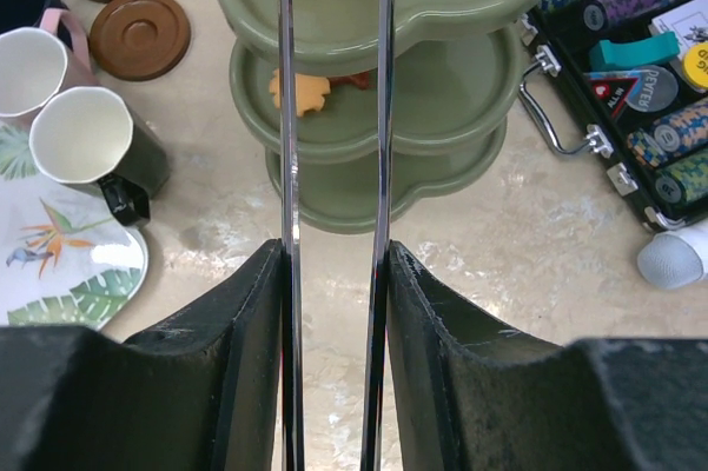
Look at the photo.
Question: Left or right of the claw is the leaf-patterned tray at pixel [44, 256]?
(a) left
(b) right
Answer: a

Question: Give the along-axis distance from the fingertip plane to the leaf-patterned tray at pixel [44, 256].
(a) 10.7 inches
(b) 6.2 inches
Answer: b

